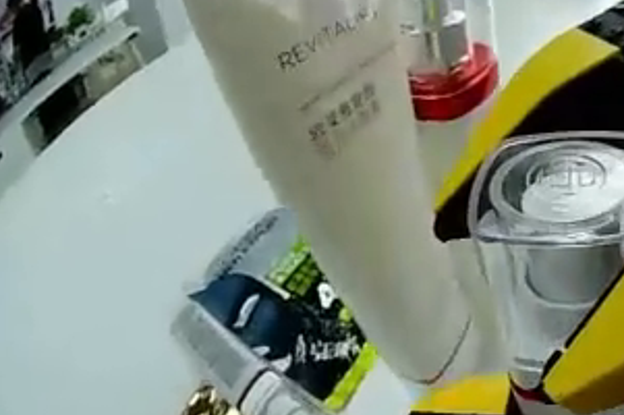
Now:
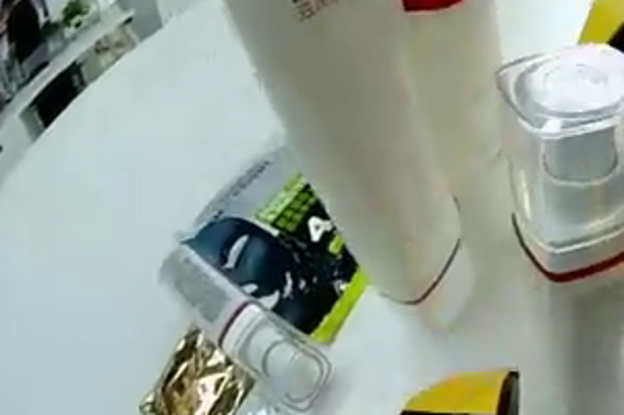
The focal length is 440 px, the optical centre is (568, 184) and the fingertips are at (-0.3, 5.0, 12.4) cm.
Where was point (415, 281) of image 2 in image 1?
[426, 366]
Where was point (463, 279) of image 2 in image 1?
[470, 351]
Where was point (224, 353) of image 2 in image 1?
[241, 414]
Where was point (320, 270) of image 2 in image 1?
[331, 336]
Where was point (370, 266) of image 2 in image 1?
[382, 347]
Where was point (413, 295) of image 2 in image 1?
[424, 377]
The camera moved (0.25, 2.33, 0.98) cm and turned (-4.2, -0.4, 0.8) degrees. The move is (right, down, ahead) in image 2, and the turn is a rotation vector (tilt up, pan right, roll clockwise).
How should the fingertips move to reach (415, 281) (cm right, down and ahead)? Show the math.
Match in image 1: (426, 366)
Lens distortion: too large to triangulate
Depth ≈ 13.9 cm
Right of the camera ≈ -5.1 cm
Down from the camera ≈ 3.2 cm
From the fingertips = (right, down, depth) - fingertips = (-5.1, 3.2, 13.9) - (-0.3, 5.0, 12.4) = (-4.8, -1.8, 1.5) cm
If I closed now, would that point be between the fingertips? no
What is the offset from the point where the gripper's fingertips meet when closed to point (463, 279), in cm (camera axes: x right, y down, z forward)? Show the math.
Match in image 1: (470, 351)
Lens distortion: too large to triangulate
Depth ≈ 19.0 cm
Right of the camera ≈ -4.7 cm
Down from the camera ≈ 4.2 cm
From the fingertips = (right, down, depth) - fingertips = (-4.7, 4.2, 19.0) - (-0.3, 5.0, 12.4) = (-4.4, -0.8, 6.6) cm
If I closed now, would that point be between the fingertips? no
